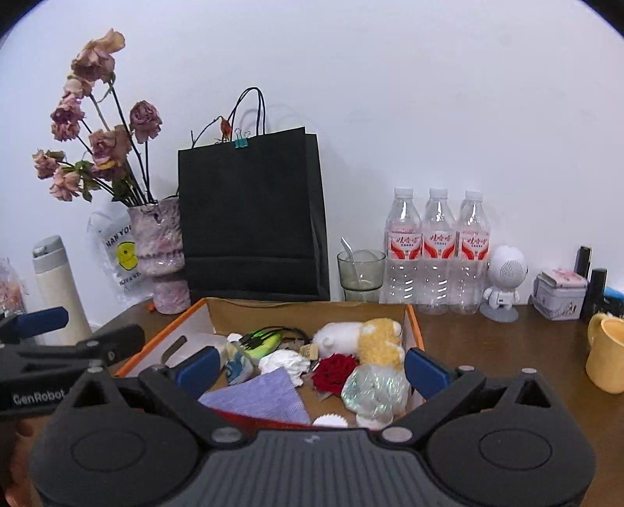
Input: Now find how far the cardboard box @ x=413, y=324 is from the teal clip @ x=241, y=143. Use metres. Just the number.
Output: 0.377
Input: Is the camera closer to the cardboard box @ x=413, y=324 than to pixel x=258, y=39?
Output: yes
Input: I'd like the distance from the camera to the black paper bag @ x=250, y=218. Use metres. Just the number.
Output: 0.454
Input: Does the teal clip @ x=241, y=143 appear closer to the camera than the smiley bag @ x=121, y=250 in this picture?
Output: yes
Input: Please report the distance between the lens and the purple cloth @ x=261, y=398. Use metres. Just the number.
Output: 0.309
Input: In this picture, how far from the camera is the brown table @ x=488, y=343? Use metres. Just the number.
Output: 0.399
Input: which is deeper the small tin @ x=560, y=291 or the shiny crinkly wrap @ x=374, y=390
Output: small tin
